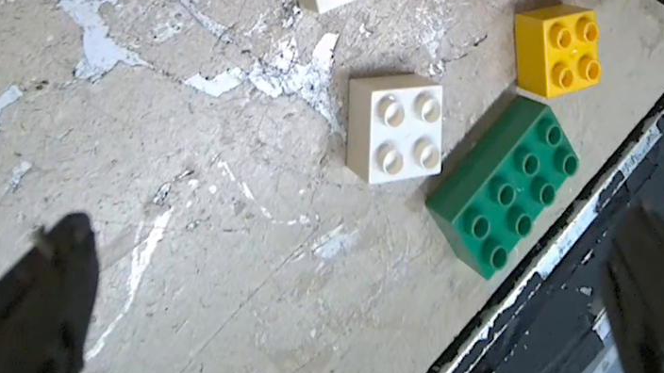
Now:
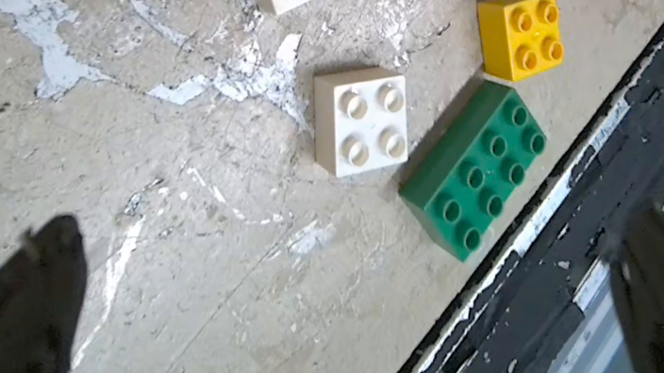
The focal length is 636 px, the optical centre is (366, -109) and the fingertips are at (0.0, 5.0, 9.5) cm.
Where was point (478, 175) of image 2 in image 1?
[508, 192]
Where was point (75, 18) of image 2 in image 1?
[117, 0]
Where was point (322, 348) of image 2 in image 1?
[339, 356]
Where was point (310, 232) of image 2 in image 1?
[335, 236]
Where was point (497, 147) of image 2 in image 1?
[529, 165]
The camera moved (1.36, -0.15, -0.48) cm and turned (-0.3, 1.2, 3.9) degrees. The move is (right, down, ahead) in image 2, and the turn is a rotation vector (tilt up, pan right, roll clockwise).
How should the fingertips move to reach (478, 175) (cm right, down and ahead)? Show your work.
Same point in image 1: (508, 192)
Lens distortion: small
Without the rotation = (508, 192) rotated by (0.3, -1.2, -3.9) degrees = (514, 177)
Shift in x = 514 - 478 = 36 px
Pixels from centre = 514 - 366 = 148 px
Depth = (focal length * move right - pixels from centre * move ahead) / shift = (636 * 1.36 - 148 * (-0.48)) / 36 = (864.96 - (-71.04)) / 36 = 936 / 36 = 26.0 cm
Right of the camera ≈ 4.6 cm
Down from the camera ≈ 10.9 cm
Offset = (right, down, depth) - fingertips = (4.6, 10.9, 26.0) - (0.0, 5.0, 9.5) = (4.6, 5.9, 16.5) cm
Between the fingers? no
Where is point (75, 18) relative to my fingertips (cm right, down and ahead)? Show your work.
Same point in image 1: (117, 0)
Lens distortion: small
Without the rotation = (117, 0) rotated by (0.3, -1.2, -3.9) degrees = (110, 15)
Shift in x = 110 - 75 = 35 px
Pixels from centre = 110 - 366 = -256 px
Depth = (focal length * move right - pixels from centre * move ahead) / shift = (636 * 1.36 - (-256) * (-0.48)) / 35 = (864.96 - 122.88) / 35 = 742.08 / 35 = 21.2 cm
Right of the camera ≈ -9.7 cm
Down from the camera ≈ 4.0 cm
Offset = (right, down, depth) - fingertips = (-9.7, 4.0, 21.2) - (0.0, 5.0, 9.5) = (-9.7, -1.0, 11.7) cm
Between the fingers? no
